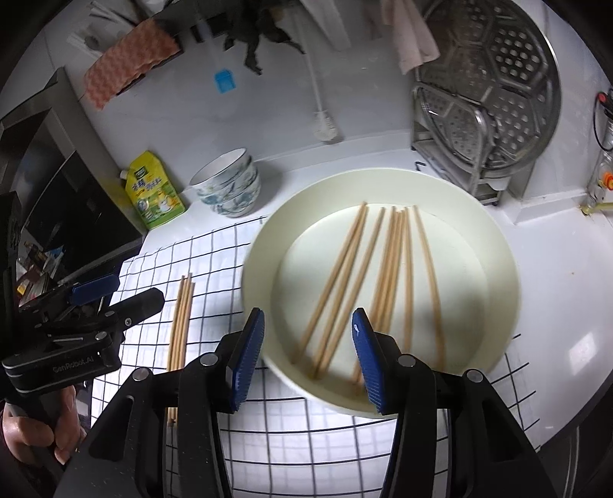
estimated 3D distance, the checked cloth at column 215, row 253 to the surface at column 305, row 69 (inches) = 14.5
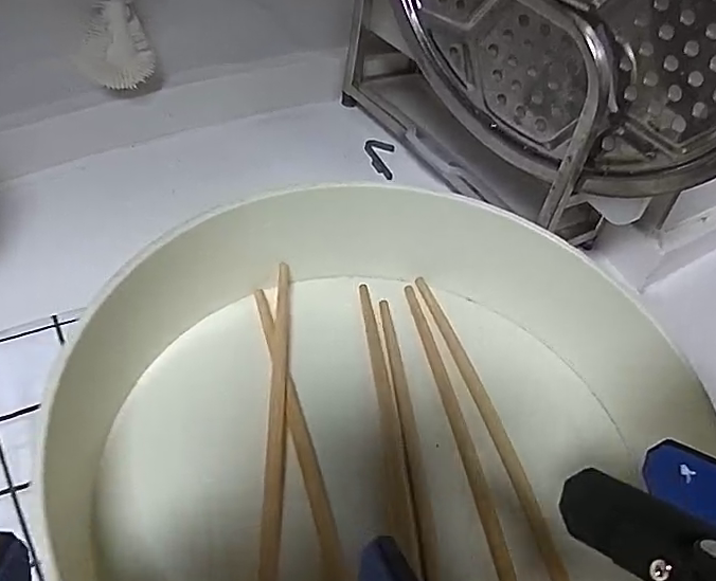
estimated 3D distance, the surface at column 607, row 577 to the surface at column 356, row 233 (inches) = 8.2
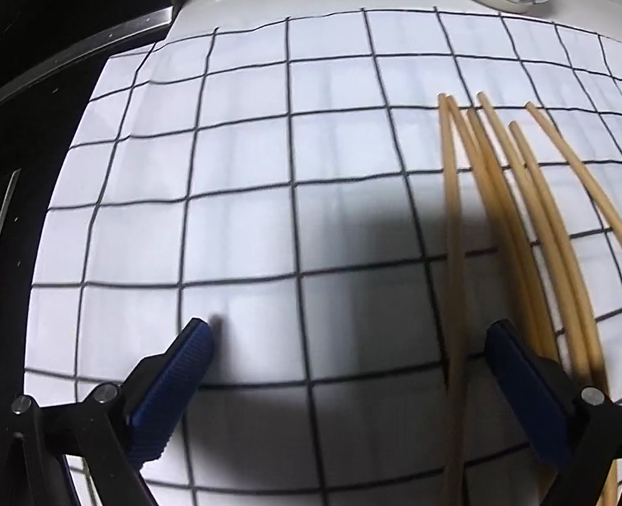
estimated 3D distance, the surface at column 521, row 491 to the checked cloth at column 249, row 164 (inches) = 6.8
